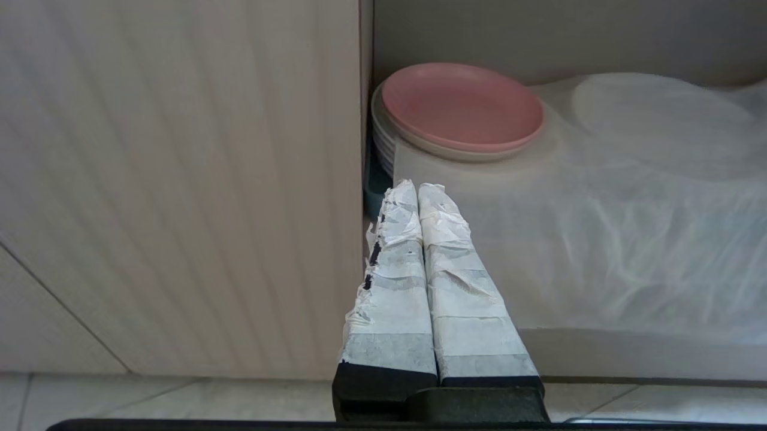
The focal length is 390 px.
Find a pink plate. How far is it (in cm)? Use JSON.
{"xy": [462, 105], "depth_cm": 49.5}
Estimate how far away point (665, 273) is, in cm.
45.9
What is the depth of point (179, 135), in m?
0.32
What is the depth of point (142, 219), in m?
0.38
